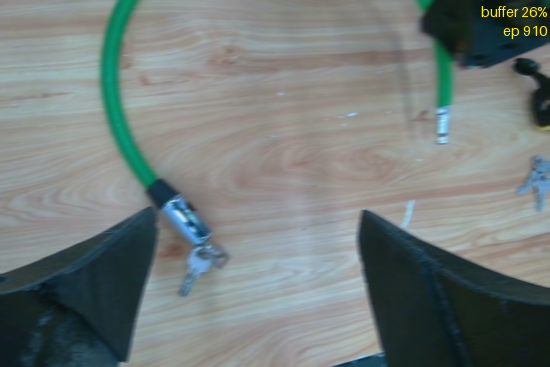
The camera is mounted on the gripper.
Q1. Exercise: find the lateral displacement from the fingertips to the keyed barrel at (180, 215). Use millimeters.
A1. Close to 60 mm left.

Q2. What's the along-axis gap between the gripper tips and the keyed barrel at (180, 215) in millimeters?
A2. Still 65 mm.

